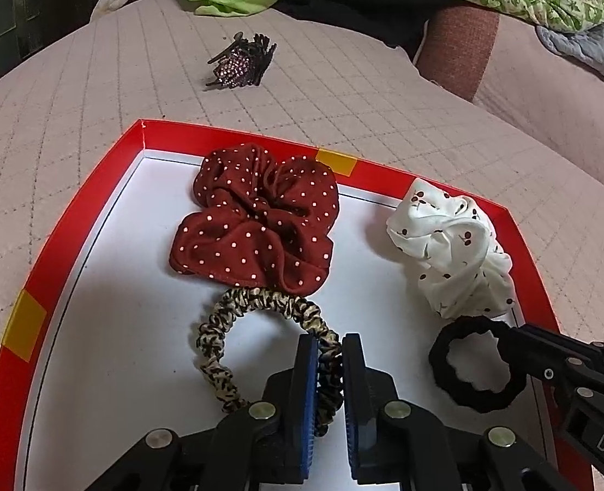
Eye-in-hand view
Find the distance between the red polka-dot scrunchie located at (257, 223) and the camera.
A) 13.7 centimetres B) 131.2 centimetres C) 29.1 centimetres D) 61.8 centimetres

A) 13.7 centimetres

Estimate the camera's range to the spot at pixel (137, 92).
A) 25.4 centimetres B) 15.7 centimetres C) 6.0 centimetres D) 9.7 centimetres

A) 25.4 centimetres

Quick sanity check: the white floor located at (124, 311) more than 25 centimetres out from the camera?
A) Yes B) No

B) No

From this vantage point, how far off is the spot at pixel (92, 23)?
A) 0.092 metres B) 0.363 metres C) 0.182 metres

B) 0.363 metres

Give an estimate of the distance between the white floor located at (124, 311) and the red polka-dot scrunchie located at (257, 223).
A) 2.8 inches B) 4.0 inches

A) 2.8 inches

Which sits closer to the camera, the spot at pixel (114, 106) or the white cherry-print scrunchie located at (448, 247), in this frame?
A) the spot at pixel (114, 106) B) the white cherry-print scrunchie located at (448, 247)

B) the white cherry-print scrunchie located at (448, 247)

